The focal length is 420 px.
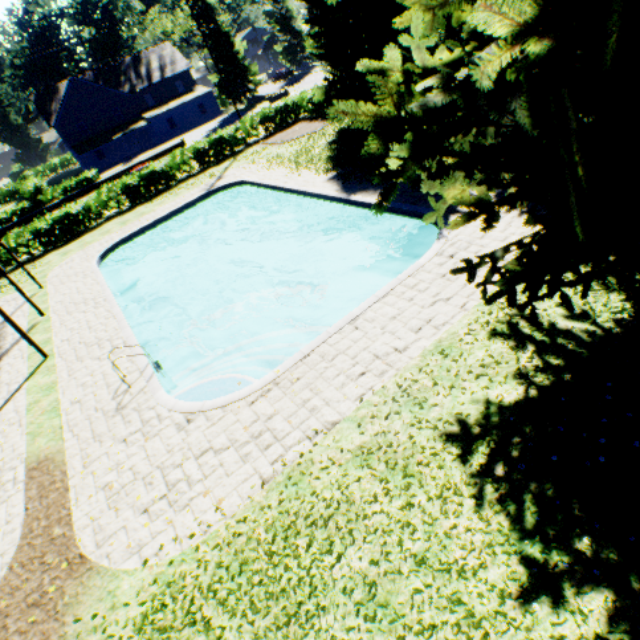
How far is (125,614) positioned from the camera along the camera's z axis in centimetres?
711

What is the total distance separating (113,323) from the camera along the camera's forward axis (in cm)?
1636

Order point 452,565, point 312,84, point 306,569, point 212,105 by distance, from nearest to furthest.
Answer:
point 452,565, point 306,569, point 312,84, point 212,105

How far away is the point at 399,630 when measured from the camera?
5.45m

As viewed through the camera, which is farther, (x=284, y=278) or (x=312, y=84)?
(x=312, y=84)

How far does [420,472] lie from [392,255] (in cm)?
1142

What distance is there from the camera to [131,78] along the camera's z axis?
61.4 meters

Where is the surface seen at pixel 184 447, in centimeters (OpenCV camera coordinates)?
(-292, 276, 959)

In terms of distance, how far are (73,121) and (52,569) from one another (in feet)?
215

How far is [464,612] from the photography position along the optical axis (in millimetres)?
5302

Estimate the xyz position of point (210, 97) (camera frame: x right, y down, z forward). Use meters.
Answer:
(-15.80, -32.39, 61.34)

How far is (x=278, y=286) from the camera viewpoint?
19.0 m

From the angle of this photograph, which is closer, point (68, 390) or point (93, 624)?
point (93, 624)

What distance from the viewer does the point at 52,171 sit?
80.6 metres

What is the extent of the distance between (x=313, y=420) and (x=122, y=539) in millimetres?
4095

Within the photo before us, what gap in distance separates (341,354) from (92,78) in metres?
70.1

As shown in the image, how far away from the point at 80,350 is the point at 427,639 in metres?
14.5

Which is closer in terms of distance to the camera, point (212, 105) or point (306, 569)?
point (306, 569)

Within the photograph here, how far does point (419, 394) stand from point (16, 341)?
18.0 m

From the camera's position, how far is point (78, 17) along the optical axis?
76.0m

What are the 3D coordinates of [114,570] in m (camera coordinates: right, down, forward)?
(-3.56, 4.36, 7.83)

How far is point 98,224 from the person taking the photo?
104ft

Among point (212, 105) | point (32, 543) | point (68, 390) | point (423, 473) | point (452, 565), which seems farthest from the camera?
point (212, 105)
